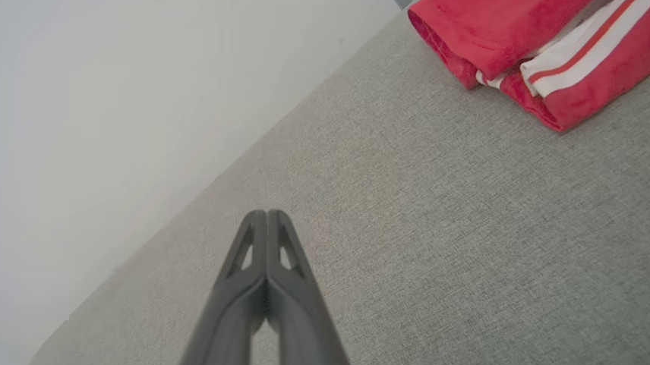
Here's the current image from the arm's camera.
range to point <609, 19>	0.212 m.
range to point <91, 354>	0.379 m.
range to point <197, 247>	0.366 m.
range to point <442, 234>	0.210 m.
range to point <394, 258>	0.219 m.
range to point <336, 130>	0.341 m.
